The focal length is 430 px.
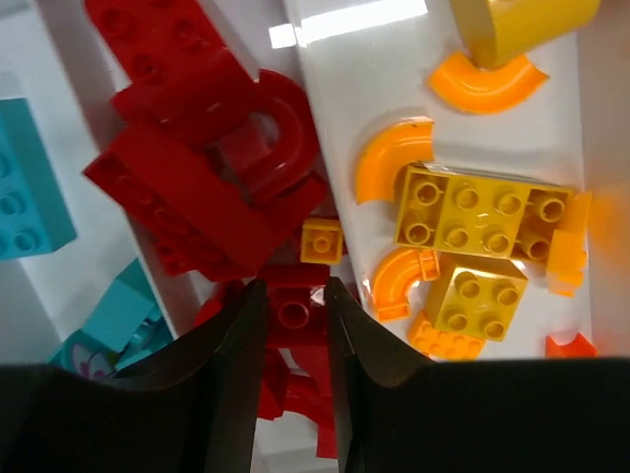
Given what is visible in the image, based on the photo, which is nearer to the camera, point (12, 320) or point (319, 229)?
point (319, 229)

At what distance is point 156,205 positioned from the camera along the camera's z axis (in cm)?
15.0

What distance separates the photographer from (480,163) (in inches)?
7.07

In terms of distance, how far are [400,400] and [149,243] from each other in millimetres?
149

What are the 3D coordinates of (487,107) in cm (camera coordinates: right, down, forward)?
(6.6, -5.0, 16.5)

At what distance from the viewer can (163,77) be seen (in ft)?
0.435

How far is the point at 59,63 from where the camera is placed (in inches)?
5.67

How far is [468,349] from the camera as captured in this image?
0.201 metres

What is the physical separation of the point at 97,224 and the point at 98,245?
0.010 m

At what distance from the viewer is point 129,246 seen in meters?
0.201

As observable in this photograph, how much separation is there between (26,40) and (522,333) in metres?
0.252

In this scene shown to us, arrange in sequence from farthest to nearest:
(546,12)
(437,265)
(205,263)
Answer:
(437,265) > (205,263) > (546,12)

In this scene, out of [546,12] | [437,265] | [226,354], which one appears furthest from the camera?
[437,265]

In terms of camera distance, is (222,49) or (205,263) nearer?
(222,49)

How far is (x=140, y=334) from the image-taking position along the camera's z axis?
0.606 feet

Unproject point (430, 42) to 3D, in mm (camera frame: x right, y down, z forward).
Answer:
(44, -74, 164)

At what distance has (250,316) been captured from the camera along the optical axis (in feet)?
0.367

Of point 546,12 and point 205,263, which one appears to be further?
point 205,263

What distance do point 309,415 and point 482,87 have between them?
0.554 feet

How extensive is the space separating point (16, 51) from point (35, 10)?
0.045 m

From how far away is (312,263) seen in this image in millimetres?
189

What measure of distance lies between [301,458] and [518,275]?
0.156m

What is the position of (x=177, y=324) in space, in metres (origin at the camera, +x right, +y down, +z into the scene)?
(-0.058, 0.037, 0.182)
